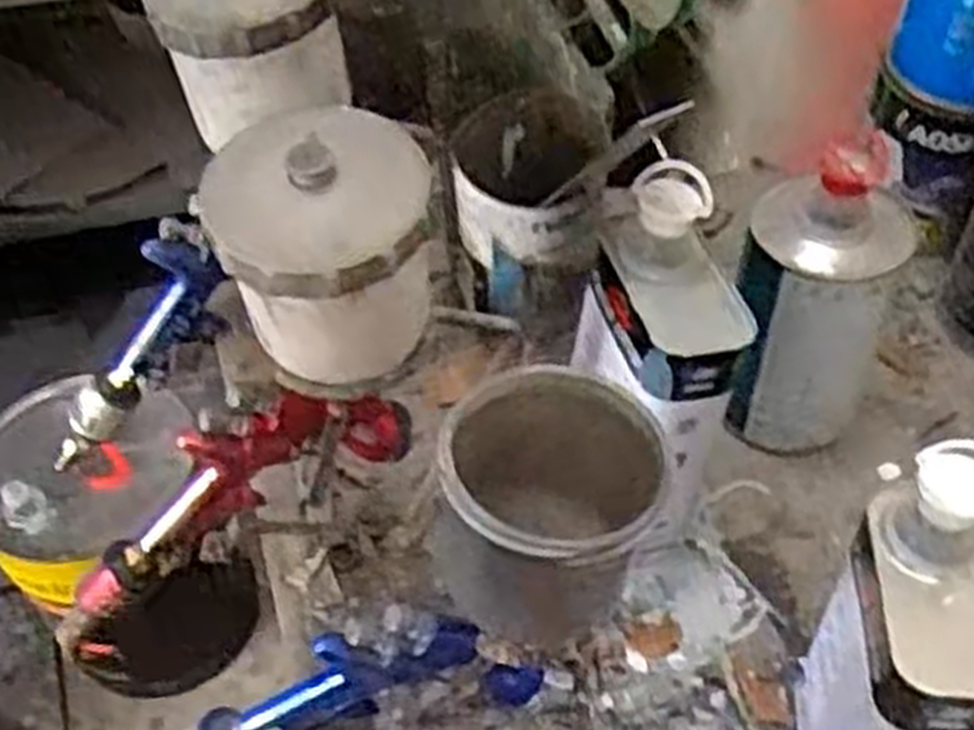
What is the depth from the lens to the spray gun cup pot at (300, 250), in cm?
57.4
